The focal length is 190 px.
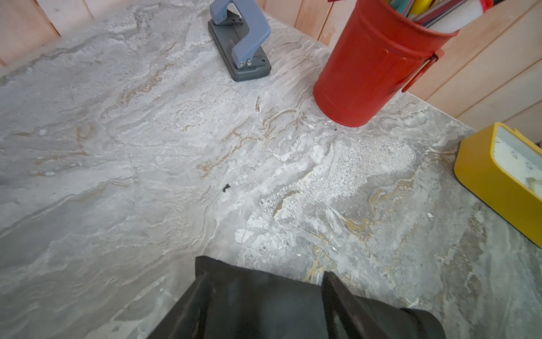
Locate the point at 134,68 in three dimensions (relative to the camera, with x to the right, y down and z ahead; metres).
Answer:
(-0.151, -0.113, 0.219)

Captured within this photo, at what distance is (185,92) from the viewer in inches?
8.69

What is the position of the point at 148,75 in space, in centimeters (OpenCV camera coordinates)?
(-13.6, -10.6, 21.9)

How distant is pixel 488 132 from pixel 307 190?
0.28 m

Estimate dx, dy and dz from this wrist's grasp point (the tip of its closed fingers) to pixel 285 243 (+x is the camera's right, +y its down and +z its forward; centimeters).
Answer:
(1.8, 1.0, 8.0)

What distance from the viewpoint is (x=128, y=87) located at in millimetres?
207

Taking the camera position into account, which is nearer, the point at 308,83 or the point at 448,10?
the point at 448,10

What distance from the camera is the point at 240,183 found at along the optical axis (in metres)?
0.19

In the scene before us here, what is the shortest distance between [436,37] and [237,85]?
199 millimetres

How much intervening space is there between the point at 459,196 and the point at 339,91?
208mm

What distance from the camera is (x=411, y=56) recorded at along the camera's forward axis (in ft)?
0.57

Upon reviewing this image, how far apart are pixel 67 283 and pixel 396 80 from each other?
32.4 centimetres

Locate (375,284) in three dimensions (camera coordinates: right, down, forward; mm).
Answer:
(104, 98, 179)

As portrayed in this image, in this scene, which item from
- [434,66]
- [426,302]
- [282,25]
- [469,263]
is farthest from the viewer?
[434,66]

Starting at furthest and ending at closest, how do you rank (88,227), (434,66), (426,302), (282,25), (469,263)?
(434,66), (282,25), (469,263), (426,302), (88,227)

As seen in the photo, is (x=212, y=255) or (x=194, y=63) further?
(x=194, y=63)

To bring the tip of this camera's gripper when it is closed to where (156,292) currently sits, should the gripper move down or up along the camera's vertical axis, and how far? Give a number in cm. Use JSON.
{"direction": "down", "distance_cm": 3.2}

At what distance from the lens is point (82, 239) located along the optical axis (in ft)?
0.47

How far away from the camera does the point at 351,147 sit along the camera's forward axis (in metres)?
0.24

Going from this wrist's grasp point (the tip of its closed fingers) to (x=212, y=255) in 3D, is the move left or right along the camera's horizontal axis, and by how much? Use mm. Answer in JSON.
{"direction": "left", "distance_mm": 45}

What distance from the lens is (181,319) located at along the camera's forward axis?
66mm

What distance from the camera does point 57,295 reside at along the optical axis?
12.9 centimetres

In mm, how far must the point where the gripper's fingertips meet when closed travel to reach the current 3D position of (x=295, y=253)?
86

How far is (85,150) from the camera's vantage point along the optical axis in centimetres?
17.1

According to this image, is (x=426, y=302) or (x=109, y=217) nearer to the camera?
(x=109, y=217)

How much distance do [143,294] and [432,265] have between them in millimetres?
273

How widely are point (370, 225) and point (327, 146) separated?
9.6 centimetres
